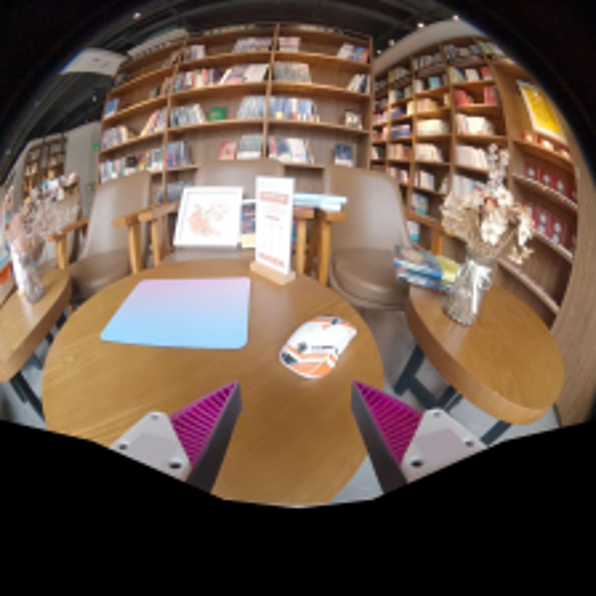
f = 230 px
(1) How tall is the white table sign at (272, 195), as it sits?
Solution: 19.9 centimeters.
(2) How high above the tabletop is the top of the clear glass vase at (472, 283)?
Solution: 14.4 centimeters.
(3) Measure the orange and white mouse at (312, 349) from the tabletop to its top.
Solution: 4.0 centimeters.
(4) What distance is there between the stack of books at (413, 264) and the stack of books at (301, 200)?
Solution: 42.4 centimeters.
